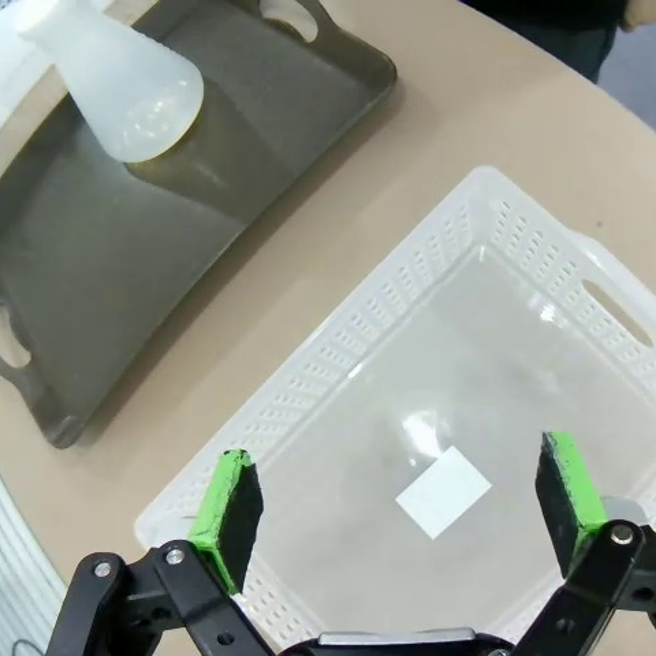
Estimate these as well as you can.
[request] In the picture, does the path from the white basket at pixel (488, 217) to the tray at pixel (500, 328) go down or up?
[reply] Down.
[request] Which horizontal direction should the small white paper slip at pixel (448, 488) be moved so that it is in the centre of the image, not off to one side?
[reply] Left.
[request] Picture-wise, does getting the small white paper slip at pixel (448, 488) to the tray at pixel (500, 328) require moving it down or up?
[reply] Up.
